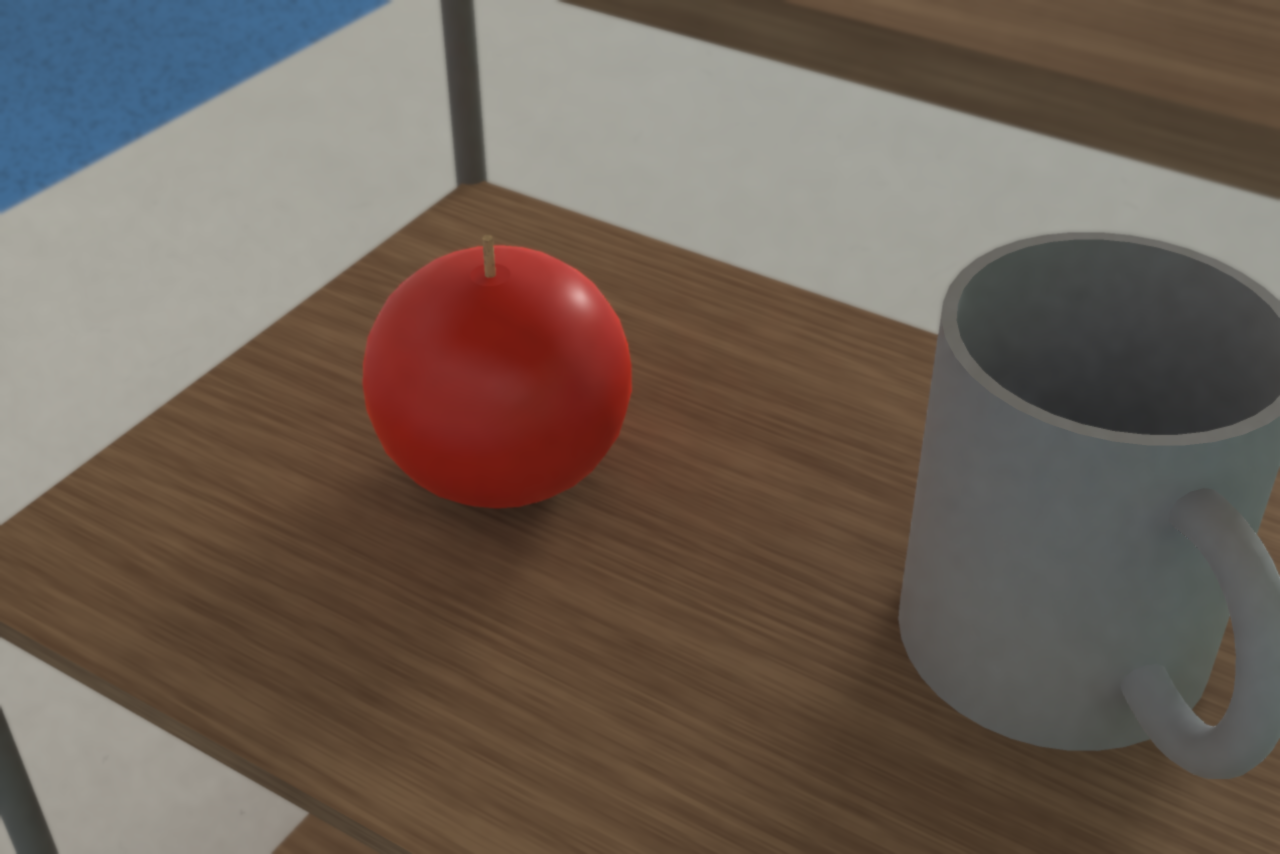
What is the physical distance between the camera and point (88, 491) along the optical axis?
1.338ft

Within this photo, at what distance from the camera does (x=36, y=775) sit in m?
0.597

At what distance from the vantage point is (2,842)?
0.574 meters

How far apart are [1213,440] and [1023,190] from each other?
64.6cm

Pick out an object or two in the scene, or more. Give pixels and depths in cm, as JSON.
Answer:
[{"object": "mug", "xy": [1095, 522], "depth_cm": 30.2}]

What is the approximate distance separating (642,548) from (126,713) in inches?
12.33

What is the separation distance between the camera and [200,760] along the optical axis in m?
0.602

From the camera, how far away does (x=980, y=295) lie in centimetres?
33.7

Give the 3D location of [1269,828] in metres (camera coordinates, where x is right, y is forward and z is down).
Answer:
(0.128, 0.328, 0.082)

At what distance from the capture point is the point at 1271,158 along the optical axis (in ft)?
0.483

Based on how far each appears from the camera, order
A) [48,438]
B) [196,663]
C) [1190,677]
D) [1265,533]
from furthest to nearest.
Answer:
[48,438] → [1265,533] → [196,663] → [1190,677]

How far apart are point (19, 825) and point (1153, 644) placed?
0.990 ft

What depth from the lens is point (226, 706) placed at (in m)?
0.353

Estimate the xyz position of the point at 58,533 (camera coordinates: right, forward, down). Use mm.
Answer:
(-143, 396, 26)

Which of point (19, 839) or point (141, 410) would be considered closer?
point (19, 839)

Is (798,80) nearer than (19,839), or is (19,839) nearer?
(19,839)

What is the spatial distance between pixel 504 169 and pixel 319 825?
0.463m

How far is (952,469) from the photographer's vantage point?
32.1cm
